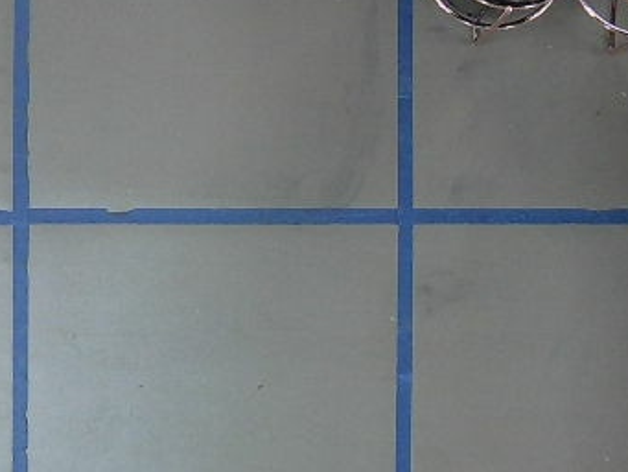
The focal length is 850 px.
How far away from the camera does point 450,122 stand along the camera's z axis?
53.6cm

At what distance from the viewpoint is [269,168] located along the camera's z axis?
54.3 centimetres

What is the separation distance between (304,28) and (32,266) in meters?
0.229

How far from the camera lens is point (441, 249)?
0.541 meters

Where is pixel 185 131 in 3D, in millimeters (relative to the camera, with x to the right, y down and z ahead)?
(-81, -66, 544)

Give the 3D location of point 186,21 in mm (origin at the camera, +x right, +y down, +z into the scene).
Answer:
(-80, -136, 540)

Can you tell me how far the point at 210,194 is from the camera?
54.6 centimetres

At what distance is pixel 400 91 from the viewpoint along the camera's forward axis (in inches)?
21.12

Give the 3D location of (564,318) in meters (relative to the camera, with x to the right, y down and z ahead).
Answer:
(0.161, 0.053, 0.540)

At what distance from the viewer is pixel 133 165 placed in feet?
1.794

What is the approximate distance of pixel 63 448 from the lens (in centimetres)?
55.9

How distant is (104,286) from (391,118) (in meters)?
0.211

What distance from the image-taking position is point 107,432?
557 millimetres

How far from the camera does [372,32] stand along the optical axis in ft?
1.755

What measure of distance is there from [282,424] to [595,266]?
22.5 cm

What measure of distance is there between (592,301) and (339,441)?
18.5cm

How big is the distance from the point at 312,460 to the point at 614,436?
0.641 feet

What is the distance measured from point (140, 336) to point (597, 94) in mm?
330
